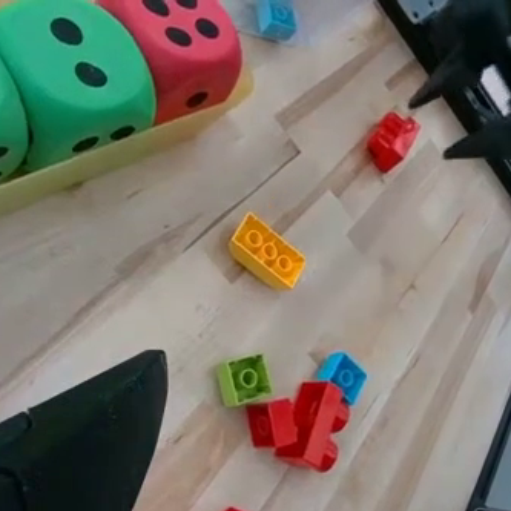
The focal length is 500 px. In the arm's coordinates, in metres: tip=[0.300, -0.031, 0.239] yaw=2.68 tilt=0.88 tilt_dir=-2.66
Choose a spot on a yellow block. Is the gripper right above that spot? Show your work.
Yellow block: pixel (264, 253)
Going straight down, the gripper lands at: (76, 417)
Offset right in the picture ≈ 0.117 m
Offset up in the picture ≈ 0.128 m
Picture right, in the arm's axes = (cos(yaw), sin(yaw)) = (cos(2.68), sin(2.68)) = (-0.895, 0.445)
Picture up, in the arm's axes = (-sin(yaw), cos(yaw)) = (-0.445, -0.895)
Move = offset right × picture right + offset up × picture up = 0.117 × (-0.895, 0.445) + 0.128 × (-0.445, -0.895) = (-0.162, -0.062) m
Goal = tip + move = (0.300, -0.031) + (-0.162, -0.062) = (0.138, -0.093) m
Length of the move = √((-0.162)² + (-0.062)²) = 0.173 m
Lined up (within 0.02 m)? 0.173 ≥ 0.02, so no
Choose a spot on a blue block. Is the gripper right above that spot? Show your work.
Blue block: pixel (342, 370)
Going straight down, the gripper lands at: (76, 417)
Offset right in the picture ≈ 0.195 m
Offset up in the picture ≈ 0.043 m
Picture right, in the arm's axes = (cos(yaw), sin(yaw)) = (cos(2.68), sin(2.68)) = (-0.895, 0.445)
Picture up, in the arm's axes = (-sin(yaw), cos(yaw)) = (-0.445, -0.895)
Move = offset right × picture right + offset up × picture up = 0.195 × (-0.895, 0.445) + 0.043 × (-0.445, -0.895) = (-0.194, 0.048) m
Goal = tip + move = (0.300, -0.031) + (-0.194, 0.048) = (0.106, 0.017) m
Length of the move = √((-0.194)² + 0.048²) = 0.200 m
Lined up (within 0.02 m)? 0.200 ≥ 0.02, so no
